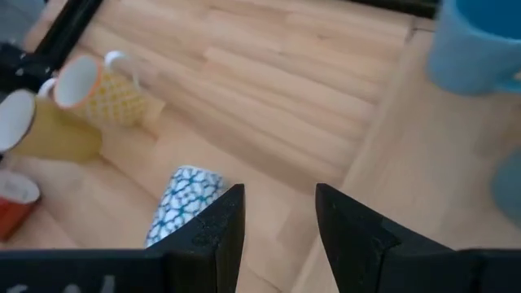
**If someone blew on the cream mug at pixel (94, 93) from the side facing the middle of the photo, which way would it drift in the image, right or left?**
left

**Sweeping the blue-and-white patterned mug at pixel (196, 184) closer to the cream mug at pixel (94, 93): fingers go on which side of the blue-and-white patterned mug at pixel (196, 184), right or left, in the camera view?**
right

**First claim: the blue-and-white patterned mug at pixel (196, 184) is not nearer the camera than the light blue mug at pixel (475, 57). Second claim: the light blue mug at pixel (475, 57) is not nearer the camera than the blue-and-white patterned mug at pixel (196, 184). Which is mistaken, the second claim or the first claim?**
the second claim

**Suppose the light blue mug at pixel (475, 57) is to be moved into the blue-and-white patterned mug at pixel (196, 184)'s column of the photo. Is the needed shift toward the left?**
yes

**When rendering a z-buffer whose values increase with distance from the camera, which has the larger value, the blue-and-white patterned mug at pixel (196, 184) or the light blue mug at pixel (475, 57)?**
the blue-and-white patterned mug

